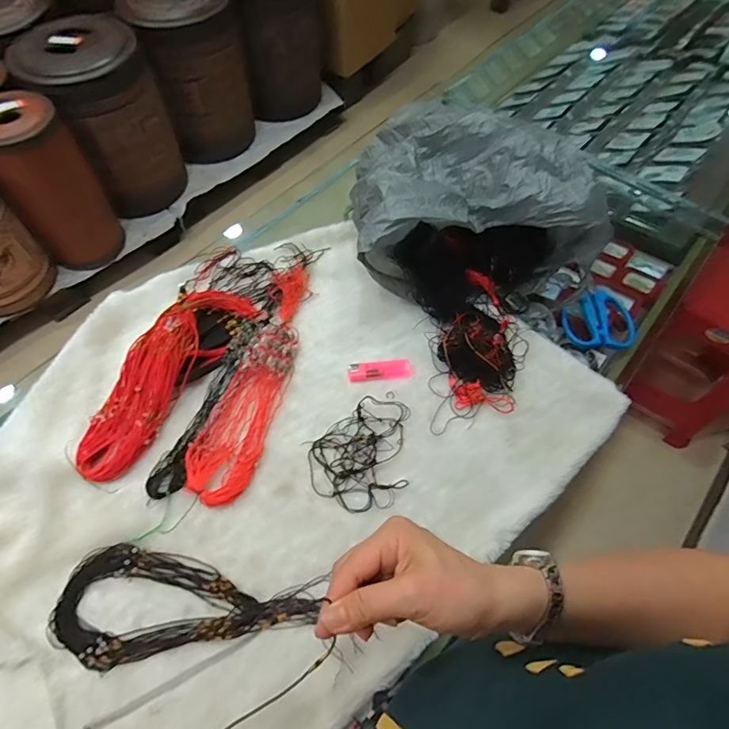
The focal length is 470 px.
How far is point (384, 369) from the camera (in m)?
0.600
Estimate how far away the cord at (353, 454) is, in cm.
54.2
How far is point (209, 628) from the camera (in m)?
0.460
